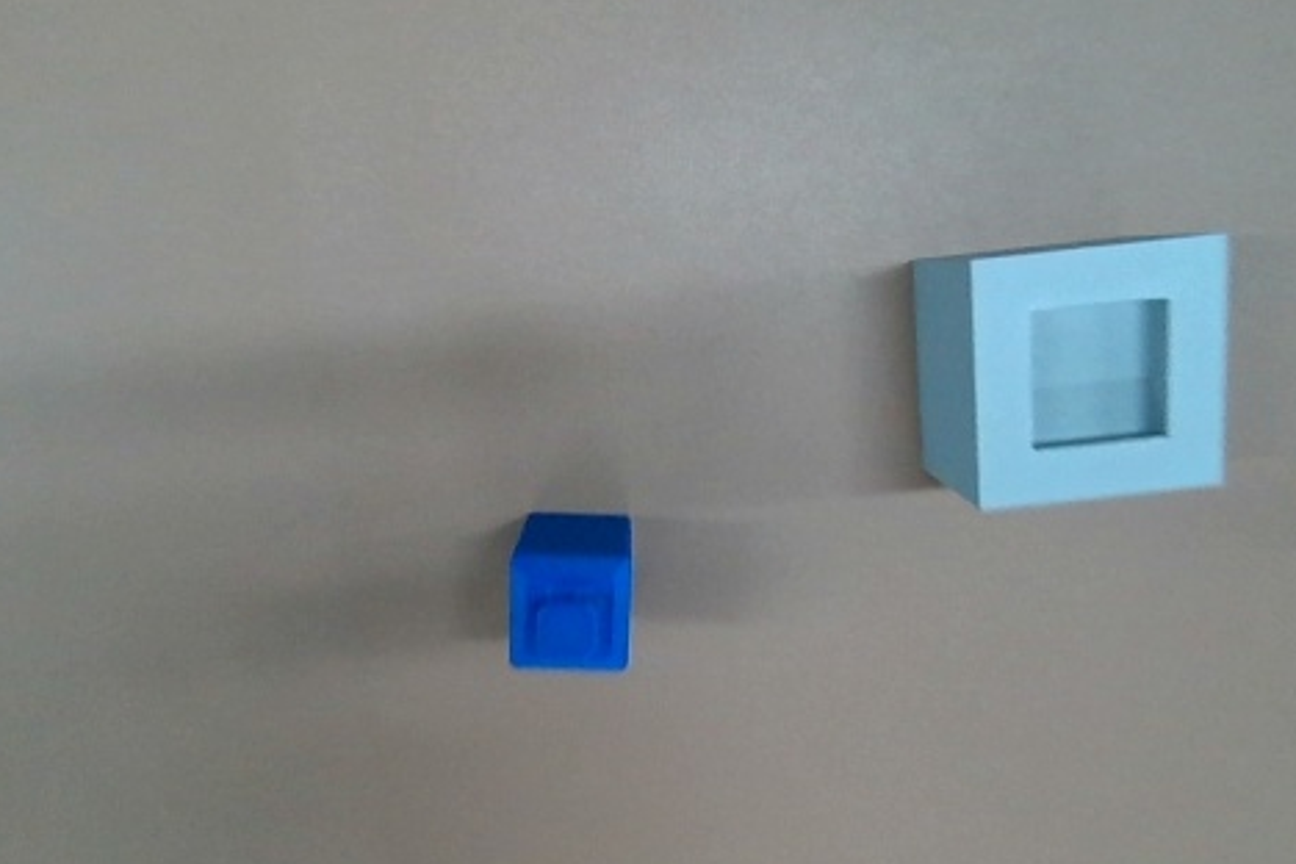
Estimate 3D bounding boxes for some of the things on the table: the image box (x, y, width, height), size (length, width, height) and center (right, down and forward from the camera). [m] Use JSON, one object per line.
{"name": "light blue hollow box", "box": [911, 235, 319, 275], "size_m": [0.095, 0.090, 0.079], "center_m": [0.156, -0.026, 0.415]}
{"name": "blue cube", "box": [510, 512, 124, 161], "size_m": [0.047, 0.043, 0.079], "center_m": [-0.028, 0.059, 0.425]}

